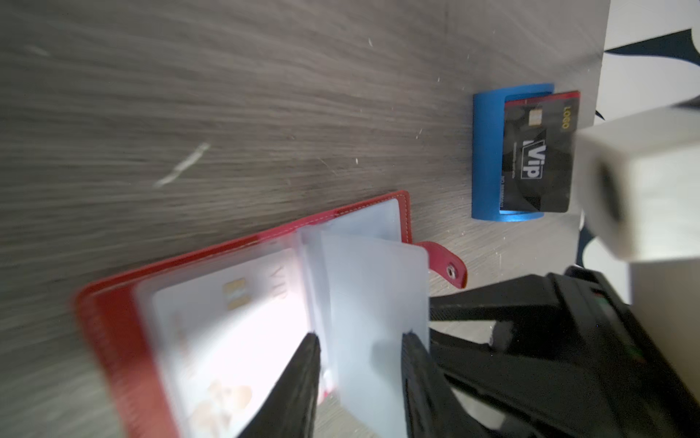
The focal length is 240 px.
Q1. If the picture were rotated 90 degrees clockwise, would the black VIP card located at (537,160) appear above or below the pale credit card located at (234,310)?
A: below B: above
A1. A

Q2. If a banner gradually covered the image from the top down, which of the pale credit card located at (234,310) or the black VIP card located at (537,160) would be hidden first?
A: the black VIP card B: the pale credit card
A2. A

Q3. Should the gripper head right in the camera's view if it wants to get sideways closer to the black VIP card located at (537,160)?
A: no B: yes
A3. B

Q4. In the camera image, if the gripper moves a little to the right, is it moving away from or toward the pale credit card located at (234,310)?
A: away from B: toward
A4. A

Q5. Which would a lidar pulse from the camera bounce back from later: the black VIP card located at (537,160) or the pale credit card located at (234,310)?
A: the pale credit card B: the black VIP card
A5. B

Q6. Assuming x increases rightward, does the small blue stand located at (487,152) have a larger x-coordinate than the image's centre pixel?
A: yes B: no
A6. A

